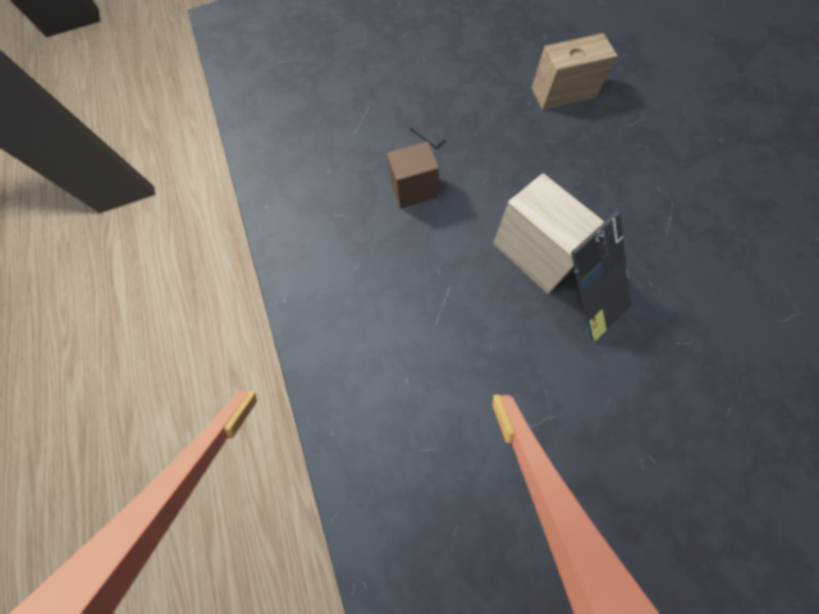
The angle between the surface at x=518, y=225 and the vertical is 0°.
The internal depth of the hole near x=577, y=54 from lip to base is 5 mm.
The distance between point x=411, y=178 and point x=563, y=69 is 246 mm.
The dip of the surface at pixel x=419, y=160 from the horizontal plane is 0°.
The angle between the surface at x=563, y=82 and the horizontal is 90°.
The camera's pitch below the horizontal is 71°.
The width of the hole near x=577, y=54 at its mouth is 21 mm.
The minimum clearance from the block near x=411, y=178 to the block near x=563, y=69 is 192 mm.
